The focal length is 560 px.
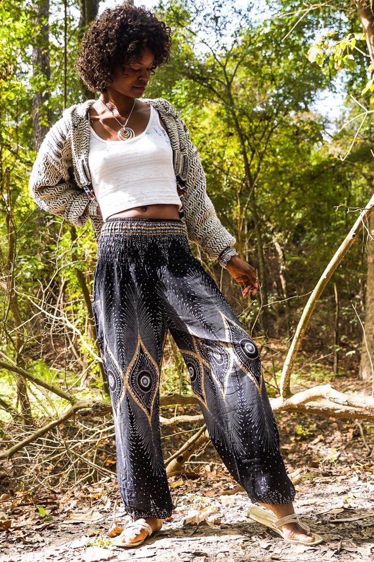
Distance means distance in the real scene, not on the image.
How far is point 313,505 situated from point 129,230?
5.41 feet

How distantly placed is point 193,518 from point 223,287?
535 cm

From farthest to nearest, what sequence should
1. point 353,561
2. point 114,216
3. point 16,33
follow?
point 16,33 → point 114,216 → point 353,561

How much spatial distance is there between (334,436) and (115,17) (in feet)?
17.7

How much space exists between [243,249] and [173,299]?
19.6 ft

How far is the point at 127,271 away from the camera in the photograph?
8.03 ft

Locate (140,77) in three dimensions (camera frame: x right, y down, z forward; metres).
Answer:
(-0.21, -0.91, 2.49)

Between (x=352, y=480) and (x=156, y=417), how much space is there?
5.36ft

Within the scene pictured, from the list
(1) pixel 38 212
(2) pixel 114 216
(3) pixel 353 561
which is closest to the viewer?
(3) pixel 353 561

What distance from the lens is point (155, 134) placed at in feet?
8.27

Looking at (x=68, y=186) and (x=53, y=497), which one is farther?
(x=53, y=497)

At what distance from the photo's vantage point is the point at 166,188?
98.0 inches

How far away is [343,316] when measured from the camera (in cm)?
1158

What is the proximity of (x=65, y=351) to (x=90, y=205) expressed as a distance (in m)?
2.76

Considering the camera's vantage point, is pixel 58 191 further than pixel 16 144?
No

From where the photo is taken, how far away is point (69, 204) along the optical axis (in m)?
2.74

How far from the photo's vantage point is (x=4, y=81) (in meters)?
4.94

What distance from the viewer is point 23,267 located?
16.4 feet

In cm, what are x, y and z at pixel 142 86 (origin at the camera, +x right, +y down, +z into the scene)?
(-20, -87, 249)

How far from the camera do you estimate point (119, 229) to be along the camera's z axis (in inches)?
96.6

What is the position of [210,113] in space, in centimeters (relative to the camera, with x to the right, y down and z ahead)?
(42, -291, 973)

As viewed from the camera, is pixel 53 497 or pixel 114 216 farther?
pixel 53 497

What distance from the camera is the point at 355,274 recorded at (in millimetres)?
10883
